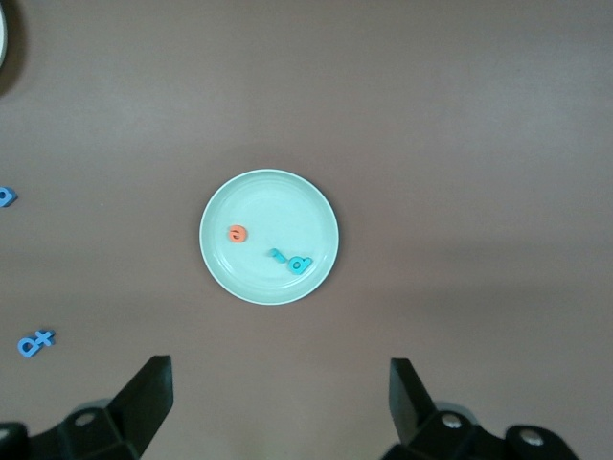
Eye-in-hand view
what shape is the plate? the plate is round.
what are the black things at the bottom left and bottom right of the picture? they look like the fingers of the robot's gripper.
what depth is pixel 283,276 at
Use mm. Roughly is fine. ~560 millimeters
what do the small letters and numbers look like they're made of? plastic or foam
